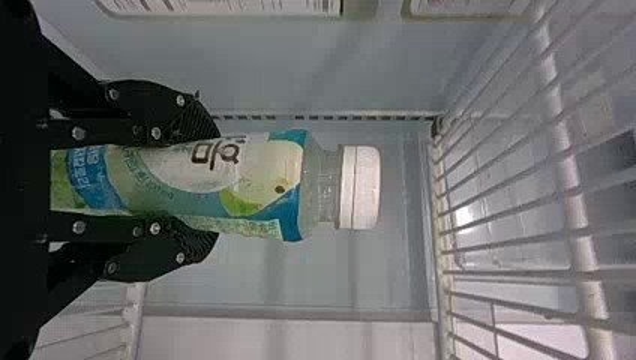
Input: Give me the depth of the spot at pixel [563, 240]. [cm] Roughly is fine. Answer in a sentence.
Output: Measured from the camera, the spot at pixel [563, 240] is 14 cm away.
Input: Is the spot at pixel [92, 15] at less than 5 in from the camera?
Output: No
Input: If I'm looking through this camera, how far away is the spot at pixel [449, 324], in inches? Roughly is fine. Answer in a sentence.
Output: The depth of the spot at pixel [449, 324] is 11 in.
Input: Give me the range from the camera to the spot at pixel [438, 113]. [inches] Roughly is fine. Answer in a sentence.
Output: From the viewpoint of this photo, the spot at pixel [438, 113] is 12 in away.
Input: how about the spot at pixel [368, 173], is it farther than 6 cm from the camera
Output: Yes
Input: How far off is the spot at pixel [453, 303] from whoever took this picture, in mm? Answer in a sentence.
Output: Measured from the camera, the spot at pixel [453, 303] is 268 mm away.
